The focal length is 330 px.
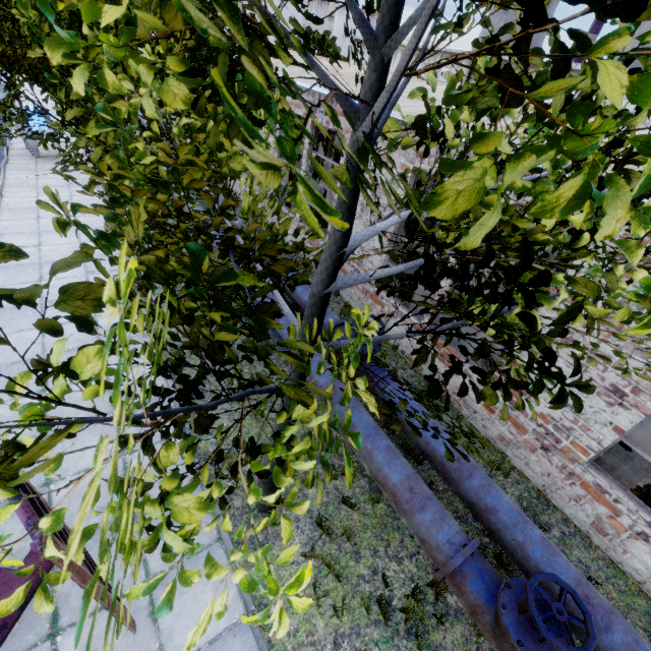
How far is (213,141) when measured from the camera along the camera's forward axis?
74.3 inches

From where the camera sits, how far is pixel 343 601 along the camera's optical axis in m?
4.43

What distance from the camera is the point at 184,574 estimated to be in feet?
5.20

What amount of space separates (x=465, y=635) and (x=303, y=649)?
224 centimetres

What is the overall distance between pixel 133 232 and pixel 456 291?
7.77 metres

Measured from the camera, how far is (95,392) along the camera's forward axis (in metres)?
1.73

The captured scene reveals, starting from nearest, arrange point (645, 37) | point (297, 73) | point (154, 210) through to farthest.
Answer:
point (645, 37)
point (154, 210)
point (297, 73)

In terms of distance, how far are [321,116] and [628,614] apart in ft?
39.7

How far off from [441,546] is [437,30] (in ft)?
16.5

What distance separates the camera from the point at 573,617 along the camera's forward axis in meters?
3.21

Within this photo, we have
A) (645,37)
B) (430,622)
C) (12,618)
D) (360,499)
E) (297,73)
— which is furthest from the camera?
(297,73)

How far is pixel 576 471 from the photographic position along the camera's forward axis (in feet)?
18.8

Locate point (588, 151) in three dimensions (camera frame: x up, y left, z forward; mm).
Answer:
(525, -792, 980)

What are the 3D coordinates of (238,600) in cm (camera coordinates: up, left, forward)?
(-364, 115, 430)

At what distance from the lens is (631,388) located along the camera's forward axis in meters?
4.81

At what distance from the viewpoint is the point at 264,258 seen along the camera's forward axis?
2.86 meters

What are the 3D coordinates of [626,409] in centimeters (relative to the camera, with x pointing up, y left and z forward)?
(-127, -455, 492)

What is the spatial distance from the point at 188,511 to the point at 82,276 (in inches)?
386

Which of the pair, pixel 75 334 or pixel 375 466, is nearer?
pixel 375 466

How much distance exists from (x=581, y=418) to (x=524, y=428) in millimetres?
1075

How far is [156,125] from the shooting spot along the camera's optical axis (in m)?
2.58

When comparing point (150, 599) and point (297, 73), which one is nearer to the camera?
point (150, 599)

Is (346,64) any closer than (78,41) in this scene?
No
